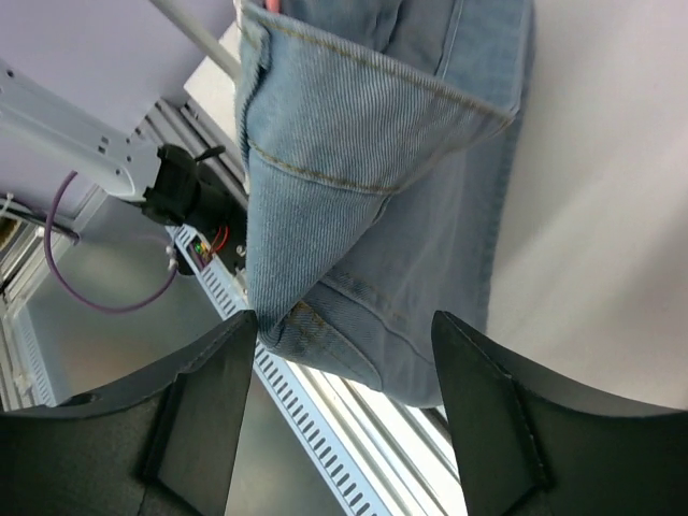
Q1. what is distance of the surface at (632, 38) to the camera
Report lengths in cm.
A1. 40.9 cm

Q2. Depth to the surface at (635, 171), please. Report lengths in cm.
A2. 37.9 cm

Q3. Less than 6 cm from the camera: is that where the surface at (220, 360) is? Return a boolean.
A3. false

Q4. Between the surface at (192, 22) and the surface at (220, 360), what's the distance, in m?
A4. 0.551 m

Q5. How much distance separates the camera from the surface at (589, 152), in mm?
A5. 402 mm

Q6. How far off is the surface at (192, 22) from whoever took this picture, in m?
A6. 0.520 m

